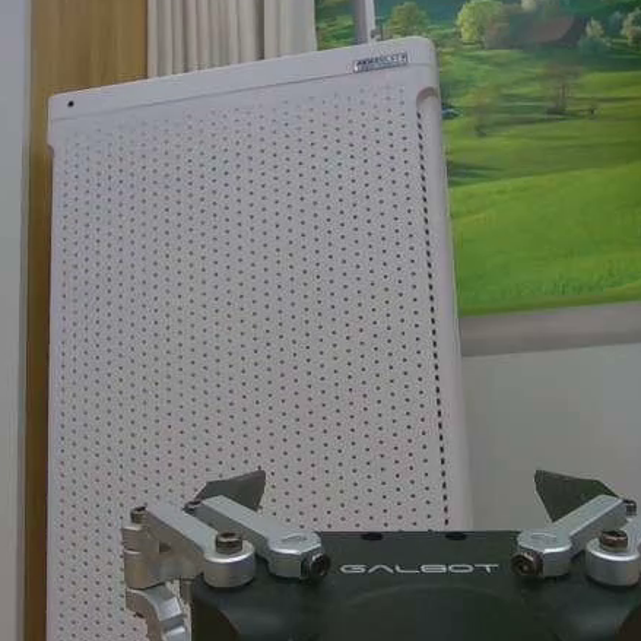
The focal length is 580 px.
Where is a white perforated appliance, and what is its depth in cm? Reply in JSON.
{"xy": [254, 316], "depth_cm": 72.6}
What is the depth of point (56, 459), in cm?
76.0
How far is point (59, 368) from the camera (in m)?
0.77
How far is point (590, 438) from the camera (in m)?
1.14
